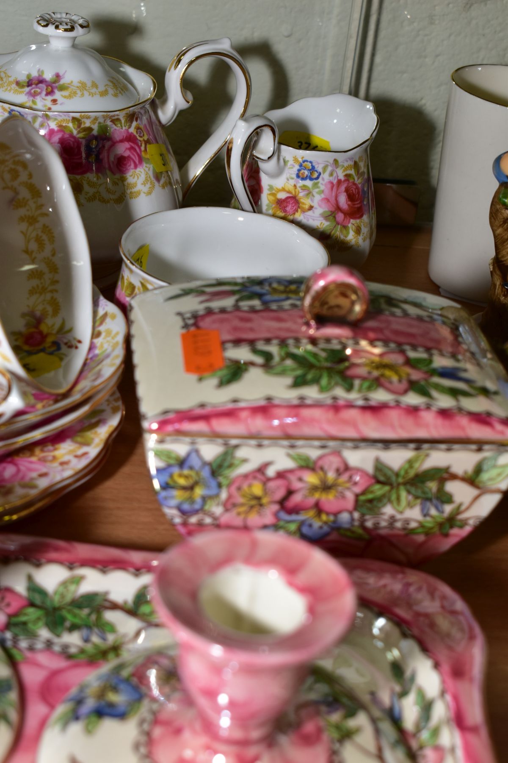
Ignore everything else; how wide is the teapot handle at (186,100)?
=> 54 millimeters
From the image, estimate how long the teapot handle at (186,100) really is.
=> 93 millimeters
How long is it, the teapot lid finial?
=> 31 millimeters
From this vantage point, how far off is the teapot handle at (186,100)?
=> 664 millimeters
